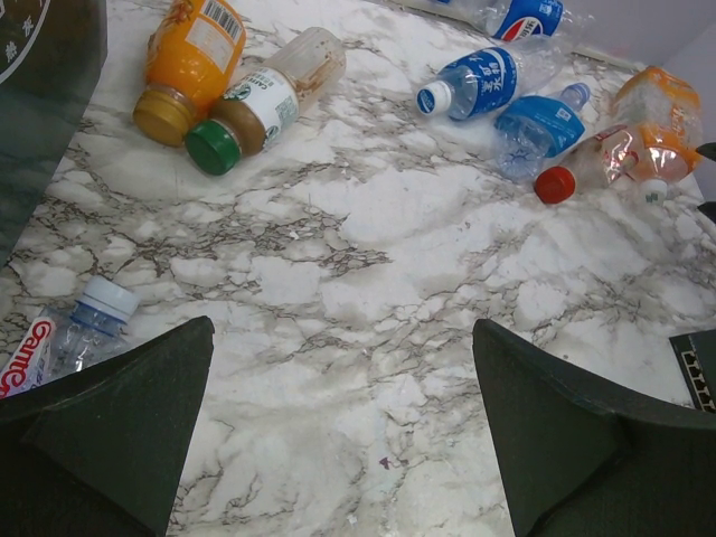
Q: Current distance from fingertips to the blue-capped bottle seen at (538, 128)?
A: About 41.6 cm
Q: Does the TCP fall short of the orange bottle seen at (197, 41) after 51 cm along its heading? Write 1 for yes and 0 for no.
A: 0
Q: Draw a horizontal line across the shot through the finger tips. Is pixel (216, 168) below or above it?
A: Above
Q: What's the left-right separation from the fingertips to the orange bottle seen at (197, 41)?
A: 11.7 cm left
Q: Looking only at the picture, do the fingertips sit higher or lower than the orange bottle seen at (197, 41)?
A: Lower
